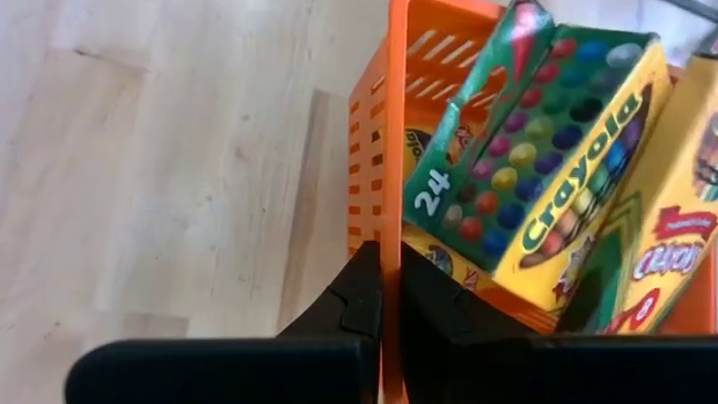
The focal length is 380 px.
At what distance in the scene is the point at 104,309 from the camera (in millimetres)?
178

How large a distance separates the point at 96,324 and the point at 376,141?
0.545ft

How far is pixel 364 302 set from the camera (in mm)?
69

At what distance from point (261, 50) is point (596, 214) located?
7.44 inches

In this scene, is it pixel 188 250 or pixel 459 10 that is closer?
pixel 459 10

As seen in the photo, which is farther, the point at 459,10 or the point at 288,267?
the point at 288,267

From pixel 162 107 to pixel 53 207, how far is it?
70 millimetres

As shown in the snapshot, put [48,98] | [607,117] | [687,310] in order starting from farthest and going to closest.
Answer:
[48,98] → [687,310] → [607,117]

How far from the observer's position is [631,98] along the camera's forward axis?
0.314ft

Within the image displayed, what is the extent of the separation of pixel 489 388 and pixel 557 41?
0.102 metres

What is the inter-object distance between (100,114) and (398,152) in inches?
6.89

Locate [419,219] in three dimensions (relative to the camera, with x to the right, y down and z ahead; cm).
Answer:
(1.7, 0.5, 10.9)

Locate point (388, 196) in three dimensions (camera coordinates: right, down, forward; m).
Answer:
(0.007, -0.001, 0.086)

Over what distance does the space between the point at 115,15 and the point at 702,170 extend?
0.837ft

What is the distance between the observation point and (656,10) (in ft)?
1.083

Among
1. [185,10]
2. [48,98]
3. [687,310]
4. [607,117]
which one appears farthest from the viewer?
[185,10]

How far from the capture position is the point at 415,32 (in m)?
0.114

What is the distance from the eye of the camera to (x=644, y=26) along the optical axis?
323 millimetres

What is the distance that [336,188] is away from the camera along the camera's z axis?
221 millimetres

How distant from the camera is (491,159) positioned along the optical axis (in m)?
0.106

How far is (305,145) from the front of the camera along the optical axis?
21.8 centimetres

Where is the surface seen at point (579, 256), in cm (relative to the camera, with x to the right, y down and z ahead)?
(6.1, 1.5, 10.4)
